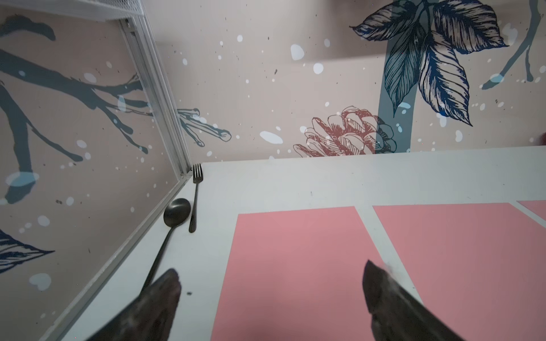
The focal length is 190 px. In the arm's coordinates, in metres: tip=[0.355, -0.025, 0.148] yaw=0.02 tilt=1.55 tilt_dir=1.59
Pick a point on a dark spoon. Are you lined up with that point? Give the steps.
Dark spoon: at (179, 209)
Spot straight below the gripper: below the image
Error right in the image ≈ -0.180 m
Error up in the image ≈ 0.218 m
Image right, in the arm's axes = (cos(yaw), sin(yaw)) = (cos(0.02), sin(0.02)) = (1.000, 0.020)
Image up, in the arm's axes = (-sin(yaw), cos(yaw)) = (-0.020, 1.000)
Move = error right × image right + error up × image up = -0.180 × (1.000, 0.020) + 0.218 × (-0.020, 1.000) = (-0.184, 0.214) m
Target = tip + move = (0.355, -0.025) + (-0.184, 0.214) = (0.171, 0.189) m
Distance to move = √((-0.184)² + 0.214²) = 0.282 m
Lined up (within 0.02 m)? 0.282 ≥ 0.02, so no
